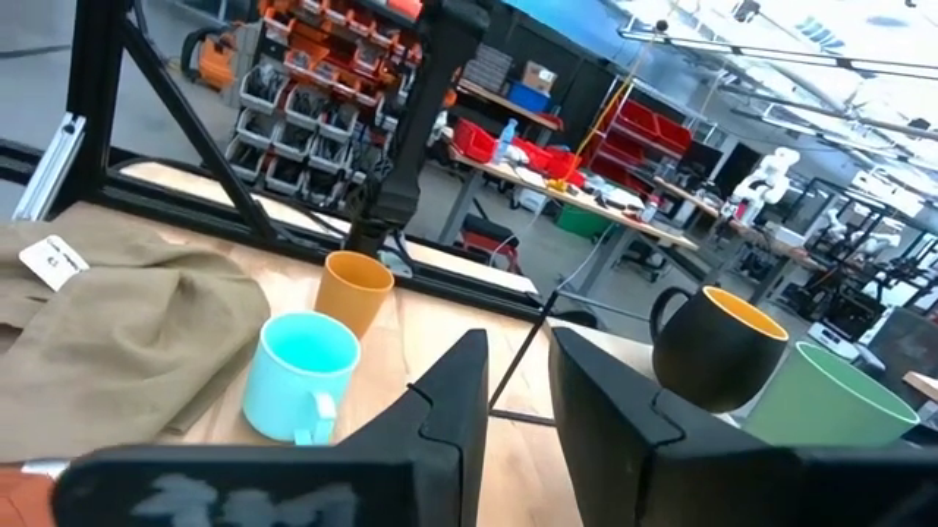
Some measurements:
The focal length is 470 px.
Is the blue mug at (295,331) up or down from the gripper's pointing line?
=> For pointing at the blue mug at (295,331), the required vertical shift in the end effector's frame is down.
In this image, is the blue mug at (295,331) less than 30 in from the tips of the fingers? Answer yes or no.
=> Yes.
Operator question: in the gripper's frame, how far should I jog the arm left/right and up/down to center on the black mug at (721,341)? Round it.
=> Go 22 cm to the right and 16 cm down.
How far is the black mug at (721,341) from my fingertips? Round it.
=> Approximately 40 cm.
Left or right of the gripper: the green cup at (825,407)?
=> right
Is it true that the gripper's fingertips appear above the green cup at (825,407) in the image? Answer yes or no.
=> Yes.
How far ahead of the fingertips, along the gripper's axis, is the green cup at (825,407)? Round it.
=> The green cup at (825,407) is 18 cm ahead.
